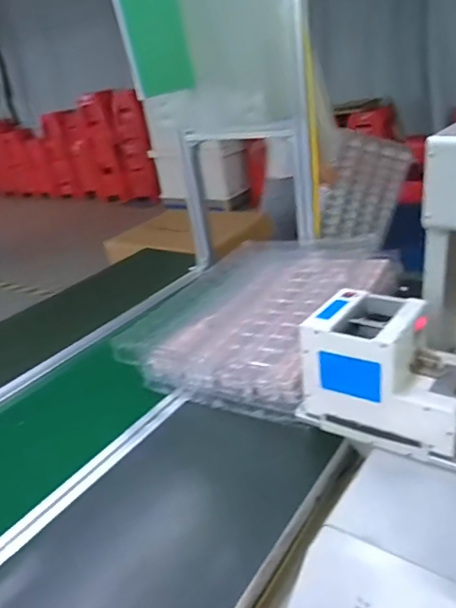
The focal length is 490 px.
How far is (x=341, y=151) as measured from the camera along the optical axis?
7.458 feet

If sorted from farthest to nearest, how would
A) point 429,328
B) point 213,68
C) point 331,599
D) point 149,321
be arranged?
point 213,68, point 149,321, point 429,328, point 331,599

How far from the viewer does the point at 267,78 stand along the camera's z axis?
1053 mm

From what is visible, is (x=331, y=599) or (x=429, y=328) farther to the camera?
(x=429, y=328)

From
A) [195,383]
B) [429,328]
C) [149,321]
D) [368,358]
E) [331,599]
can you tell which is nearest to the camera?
[331,599]

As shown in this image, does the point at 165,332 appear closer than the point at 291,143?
Yes

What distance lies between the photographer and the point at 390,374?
565 millimetres

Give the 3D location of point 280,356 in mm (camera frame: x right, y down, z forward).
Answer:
(86, 87, 794)

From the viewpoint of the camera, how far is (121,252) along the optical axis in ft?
7.14

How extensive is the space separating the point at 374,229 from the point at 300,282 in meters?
1.53

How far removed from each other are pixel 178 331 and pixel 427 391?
50.0cm

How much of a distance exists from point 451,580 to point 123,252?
1.92 m

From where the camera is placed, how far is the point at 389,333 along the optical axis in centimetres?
57.5

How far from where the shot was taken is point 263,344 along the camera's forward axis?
87.4 centimetres

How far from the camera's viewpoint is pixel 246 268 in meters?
1.18

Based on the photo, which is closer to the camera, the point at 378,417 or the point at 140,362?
the point at 378,417

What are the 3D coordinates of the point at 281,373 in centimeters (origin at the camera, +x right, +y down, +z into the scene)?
(8.5, 11.1, 76.8)

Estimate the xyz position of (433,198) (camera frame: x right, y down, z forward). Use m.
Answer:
(0.264, -0.134, 0.623)

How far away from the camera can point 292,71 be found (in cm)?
108.3

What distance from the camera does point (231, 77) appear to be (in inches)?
42.68

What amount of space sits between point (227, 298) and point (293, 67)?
1.693ft

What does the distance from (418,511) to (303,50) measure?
94.9cm

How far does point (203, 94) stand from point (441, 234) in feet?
2.35
